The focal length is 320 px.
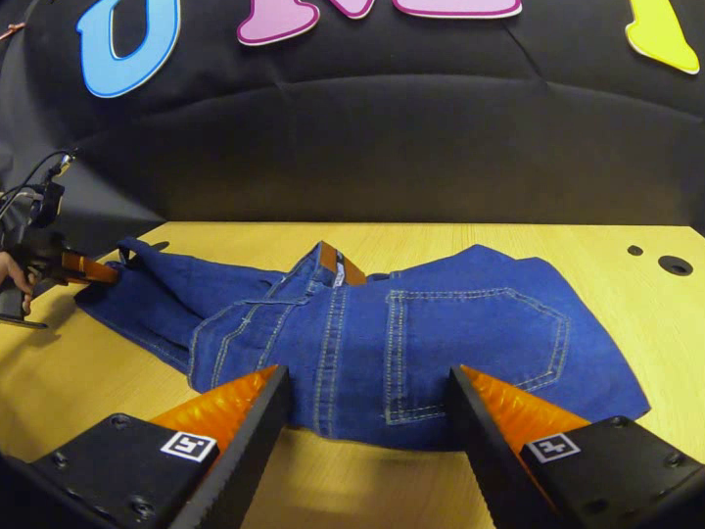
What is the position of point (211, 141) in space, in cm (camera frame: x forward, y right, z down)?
(45.6, -24.2, -23.2)

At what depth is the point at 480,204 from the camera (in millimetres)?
432

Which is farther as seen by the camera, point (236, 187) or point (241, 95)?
point (236, 187)

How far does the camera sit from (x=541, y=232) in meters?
0.401

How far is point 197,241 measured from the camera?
1.807ft

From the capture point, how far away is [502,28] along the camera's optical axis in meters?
0.236

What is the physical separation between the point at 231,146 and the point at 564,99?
0.507 meters

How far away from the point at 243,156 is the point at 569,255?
0.520m

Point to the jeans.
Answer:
(370, 340)

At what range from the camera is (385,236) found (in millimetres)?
474

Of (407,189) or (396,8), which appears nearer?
(396,8)

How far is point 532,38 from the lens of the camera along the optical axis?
23.2 cm

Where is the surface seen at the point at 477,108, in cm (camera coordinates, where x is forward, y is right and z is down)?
(32.6, 15.8, -22.1)

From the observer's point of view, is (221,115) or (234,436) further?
(221,115)

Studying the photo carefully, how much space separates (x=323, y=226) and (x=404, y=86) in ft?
0.963

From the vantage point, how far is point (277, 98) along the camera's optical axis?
14.91 inches

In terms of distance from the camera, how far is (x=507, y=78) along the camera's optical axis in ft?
0.932

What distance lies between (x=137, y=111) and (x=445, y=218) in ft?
2.010
